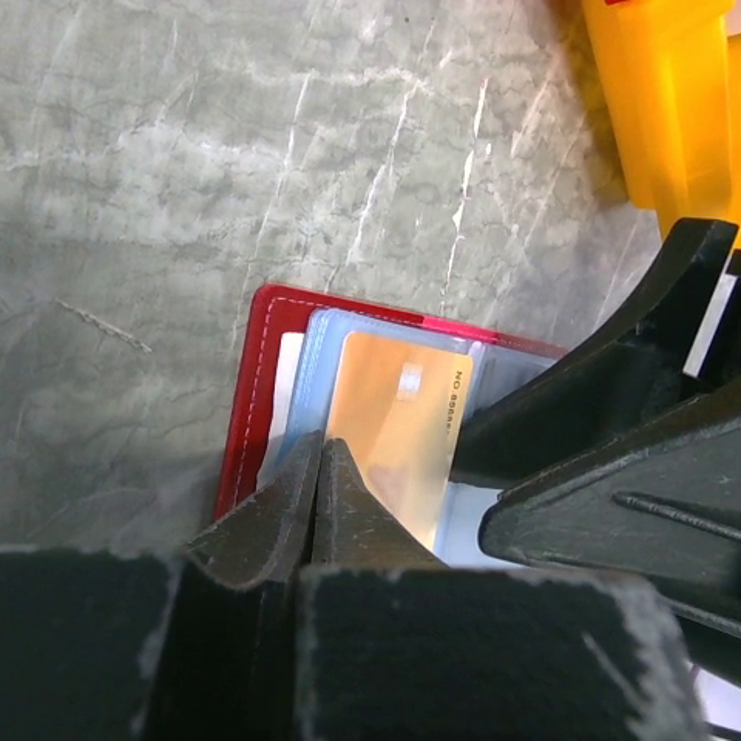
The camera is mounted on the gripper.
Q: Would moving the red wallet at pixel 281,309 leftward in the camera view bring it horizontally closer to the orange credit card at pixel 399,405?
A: no
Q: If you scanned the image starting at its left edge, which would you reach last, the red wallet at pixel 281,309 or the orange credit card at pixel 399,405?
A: the orange credit card
